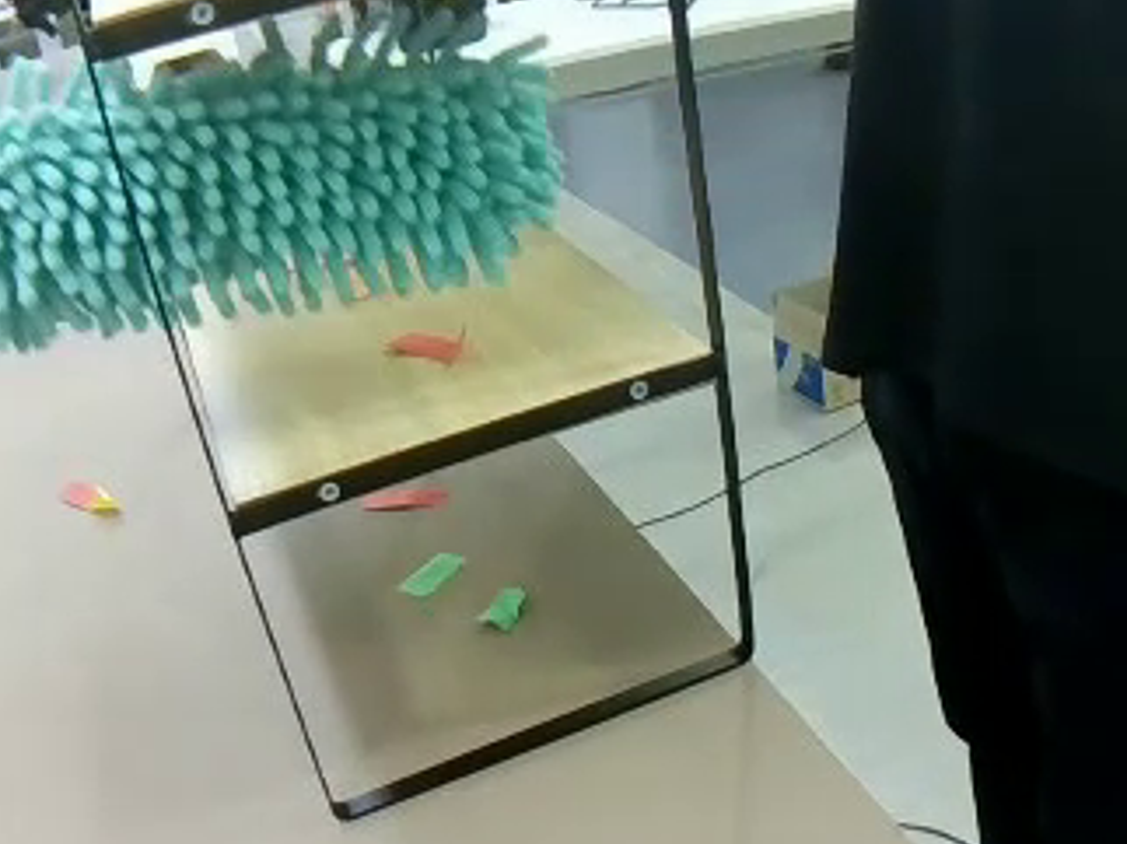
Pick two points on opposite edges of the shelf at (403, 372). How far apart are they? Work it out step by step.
Real span ≈ 20.1 cm
Endpoints: (210, 437), (635, 295)
Span in pixels = sqrt((635 - 210)^2 + (437 - 295)^2) = 448 px
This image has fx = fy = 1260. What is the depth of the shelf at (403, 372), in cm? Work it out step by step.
Depth = focal length * real span / span in pixels = 1260 * 20.1 / 448 = 56.5 cm
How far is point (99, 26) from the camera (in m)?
0.380
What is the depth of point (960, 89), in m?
0.639
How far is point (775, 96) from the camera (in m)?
4.847
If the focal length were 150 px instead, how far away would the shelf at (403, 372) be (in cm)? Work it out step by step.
Depth = focal length * real span / span in pixels = 150 * 20.1 / 448 = 6.7 cm
